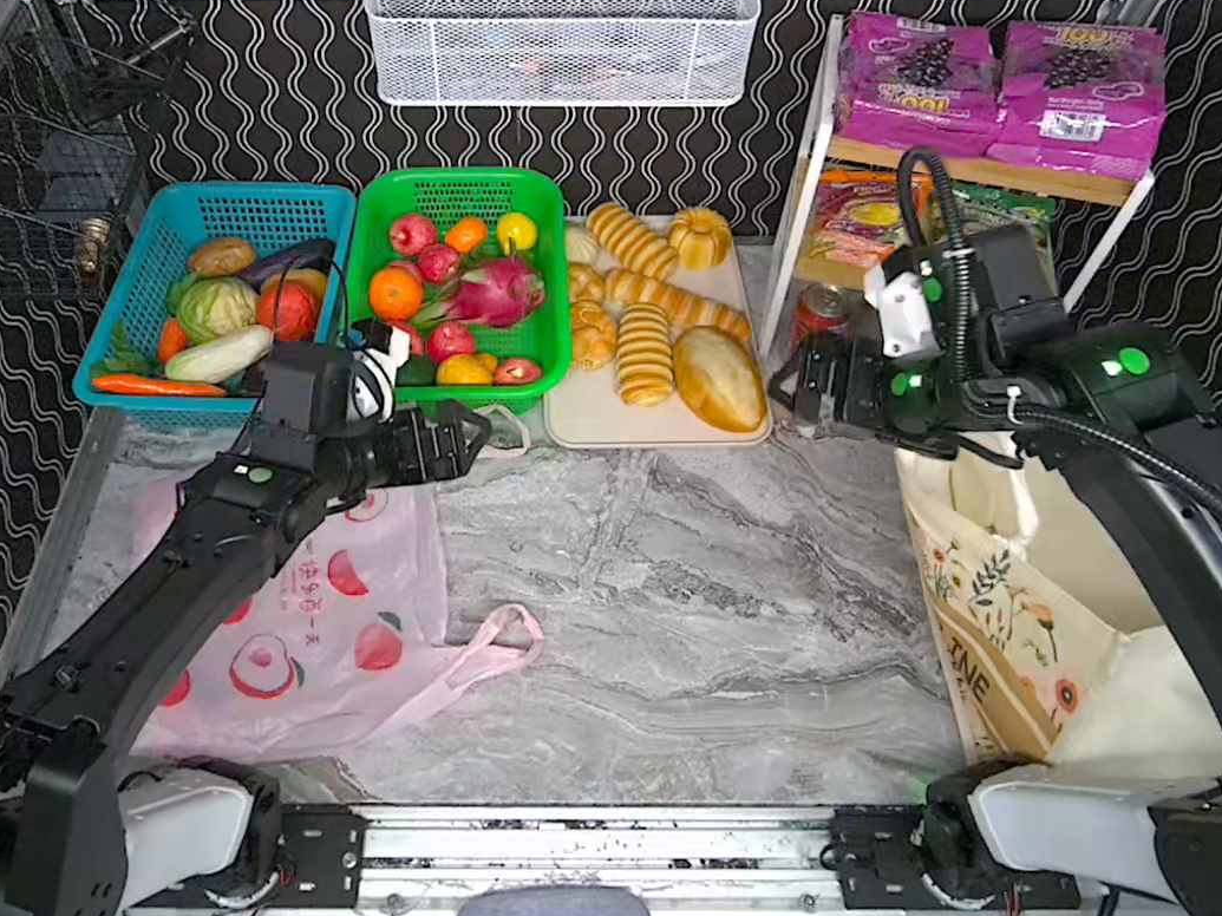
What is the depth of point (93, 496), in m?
1.004
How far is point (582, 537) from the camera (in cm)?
95.6
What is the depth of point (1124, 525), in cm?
46.0
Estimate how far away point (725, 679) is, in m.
0.863
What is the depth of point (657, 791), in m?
0.800
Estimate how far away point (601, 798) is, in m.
0.794
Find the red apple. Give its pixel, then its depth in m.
(413, 235), 1.174 m
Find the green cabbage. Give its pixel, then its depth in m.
(204, 311), 1.044 m
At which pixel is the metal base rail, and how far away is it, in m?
(857, 857), 0.754 m
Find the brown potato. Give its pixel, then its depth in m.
(219, 255), 1.158 m
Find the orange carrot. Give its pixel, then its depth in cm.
(110, 384), 96.2 cm
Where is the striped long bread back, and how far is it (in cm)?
(631, 239), 117.6 cm
